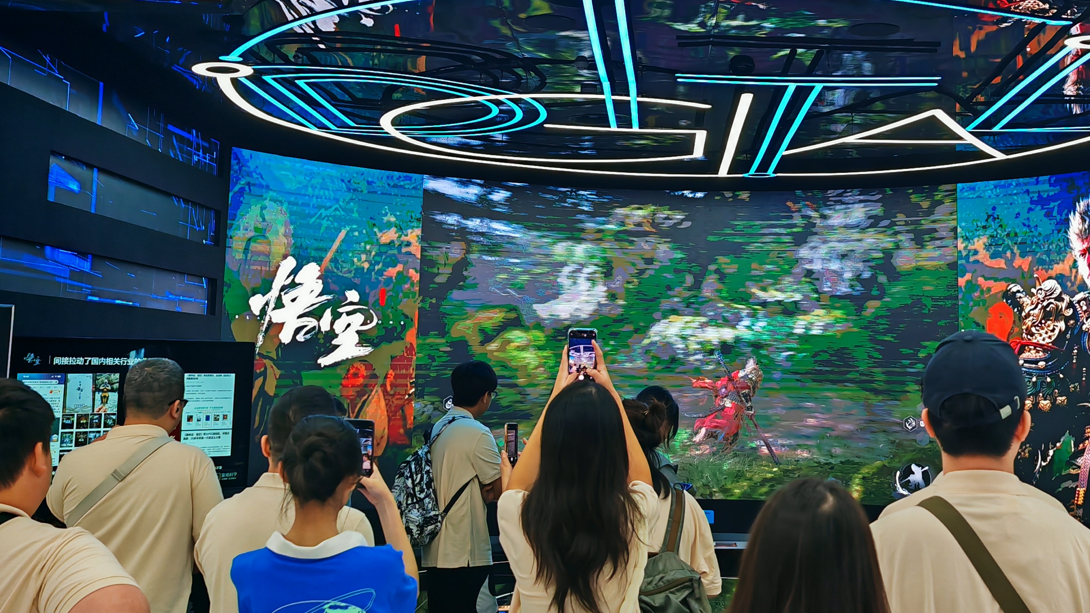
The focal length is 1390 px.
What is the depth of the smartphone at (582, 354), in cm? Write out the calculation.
Edge pixels: (578, 328), (578, 374)
Actual size parallel to the image plane ≈ 11.8 cm
Size in the image = 374 − 328 = 46 px
Depth = focal length × actual size / size in the image = 1390 × 11.8 / 46 = 356.6 cm
